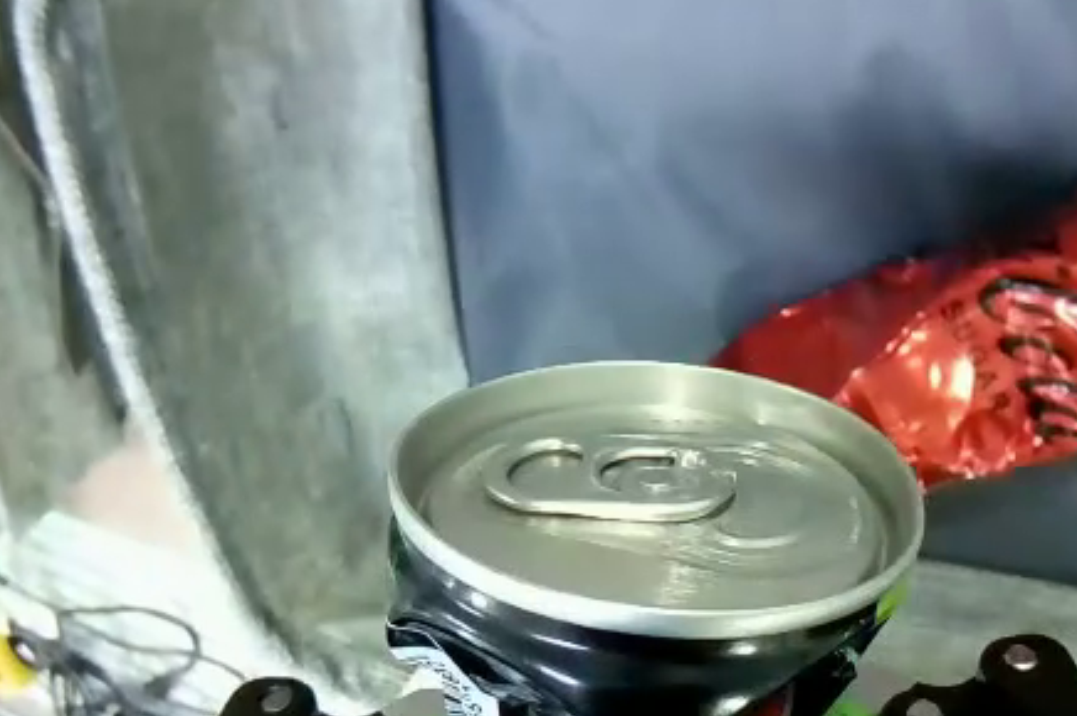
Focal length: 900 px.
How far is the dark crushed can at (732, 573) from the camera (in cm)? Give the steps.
True span ≈ 7.2 cm
Edges: (440, 678), (920, 507)
Span in pixels = sqrt((920 - 440)^2 + (678 - 507)^2) = 510 px
Depth = focal length * true span / span in pixels = 900 * 7.2 / 510 = 12.7 cm
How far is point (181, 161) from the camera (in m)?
0.187
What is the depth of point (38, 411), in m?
0.280
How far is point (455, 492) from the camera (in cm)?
13.2
